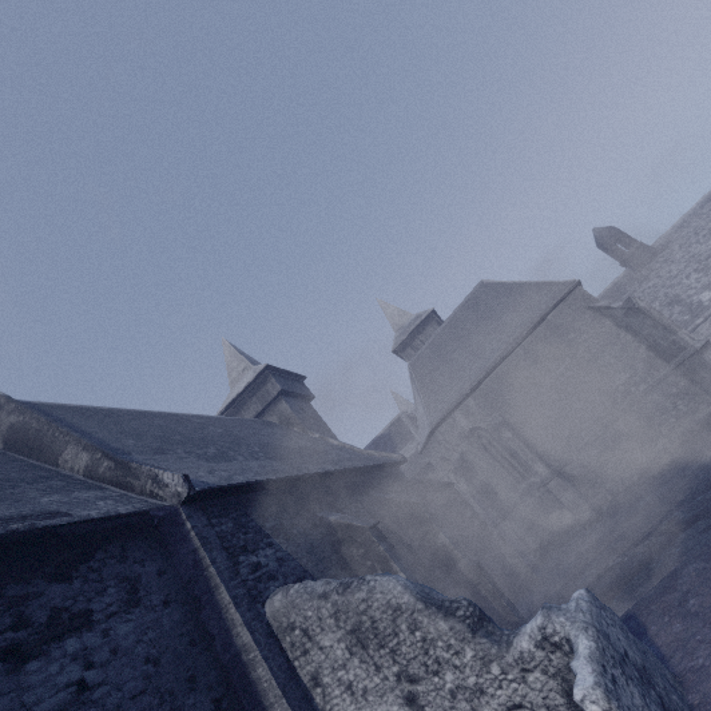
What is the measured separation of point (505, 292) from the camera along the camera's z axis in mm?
23574

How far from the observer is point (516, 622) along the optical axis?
12.7 m

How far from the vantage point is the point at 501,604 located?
12920 millimetres

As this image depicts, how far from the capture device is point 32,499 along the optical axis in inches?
276

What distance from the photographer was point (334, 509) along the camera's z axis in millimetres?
12244

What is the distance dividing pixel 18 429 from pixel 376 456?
13648 millimetres

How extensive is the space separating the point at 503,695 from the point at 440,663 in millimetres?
846

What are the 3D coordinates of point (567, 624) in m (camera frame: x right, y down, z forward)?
(2.68, 3.44, 5.50)

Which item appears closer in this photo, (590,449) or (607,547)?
(607,547)

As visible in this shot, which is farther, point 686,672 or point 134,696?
point 686,672

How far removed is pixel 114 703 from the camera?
5.33m

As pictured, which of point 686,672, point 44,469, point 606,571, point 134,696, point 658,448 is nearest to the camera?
point 134,696

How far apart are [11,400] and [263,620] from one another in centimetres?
892

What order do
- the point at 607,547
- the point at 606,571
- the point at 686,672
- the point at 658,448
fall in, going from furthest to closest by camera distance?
the point at 658,448 > the point at 607,547 > the point at 606,571 > the point at 686,672

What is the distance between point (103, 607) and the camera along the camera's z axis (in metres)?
6.13

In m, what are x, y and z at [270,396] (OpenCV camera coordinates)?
(-4.51, 2.19, 22.39)

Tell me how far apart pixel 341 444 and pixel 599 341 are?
41.5 ft

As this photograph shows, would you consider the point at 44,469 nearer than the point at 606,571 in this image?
Yes

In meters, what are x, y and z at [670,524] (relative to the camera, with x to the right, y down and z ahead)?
(8.52, 4.61, 11.89)

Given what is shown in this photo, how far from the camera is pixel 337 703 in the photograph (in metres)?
6.64

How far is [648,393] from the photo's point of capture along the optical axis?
18411 mm

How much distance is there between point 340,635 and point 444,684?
1678 mm

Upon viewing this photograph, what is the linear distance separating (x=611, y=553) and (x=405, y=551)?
6.29 metres
